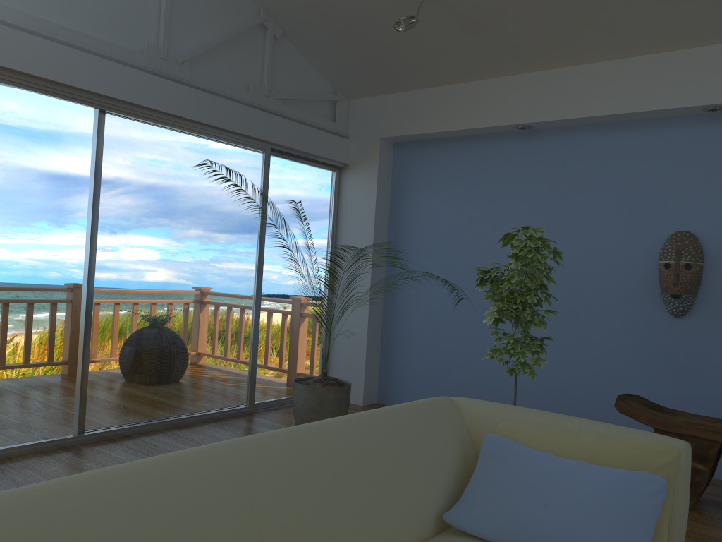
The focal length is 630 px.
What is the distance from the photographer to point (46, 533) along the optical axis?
1.06 metres

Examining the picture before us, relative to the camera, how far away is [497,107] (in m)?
4.49

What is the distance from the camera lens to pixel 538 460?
1864mm

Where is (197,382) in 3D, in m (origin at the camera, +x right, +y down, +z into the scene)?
(-1.11, 0.75, 4.25)

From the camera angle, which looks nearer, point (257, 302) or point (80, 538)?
point (80, 538)

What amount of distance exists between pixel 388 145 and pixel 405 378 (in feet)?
6.36

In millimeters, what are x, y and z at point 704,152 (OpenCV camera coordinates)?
(2113, -726, 3843)

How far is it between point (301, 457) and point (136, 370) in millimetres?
2622

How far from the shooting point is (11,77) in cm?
320

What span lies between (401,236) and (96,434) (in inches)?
107

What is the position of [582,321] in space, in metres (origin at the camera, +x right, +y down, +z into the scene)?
(1.51, 0.34, 4.25)

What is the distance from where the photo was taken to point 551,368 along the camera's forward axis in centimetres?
437

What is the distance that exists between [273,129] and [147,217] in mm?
1216

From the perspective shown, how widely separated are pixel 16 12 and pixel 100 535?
9.99ft

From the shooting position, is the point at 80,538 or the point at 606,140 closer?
the point at 80,538

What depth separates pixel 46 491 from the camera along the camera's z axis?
1.14 metres

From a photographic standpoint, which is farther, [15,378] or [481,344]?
[481,344]

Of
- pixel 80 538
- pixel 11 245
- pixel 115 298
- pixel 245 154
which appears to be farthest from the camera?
pixel 245 154

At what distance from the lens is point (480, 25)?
406 cm

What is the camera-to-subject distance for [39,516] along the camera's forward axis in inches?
42.6

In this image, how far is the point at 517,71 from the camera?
172 inches

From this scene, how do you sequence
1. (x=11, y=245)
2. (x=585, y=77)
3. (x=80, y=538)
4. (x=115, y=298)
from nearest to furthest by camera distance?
(x=80, y=538) → (x=11, y=245) → (x=115, y=298) → (x=585, y=77)

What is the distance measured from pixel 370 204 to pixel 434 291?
895 mm
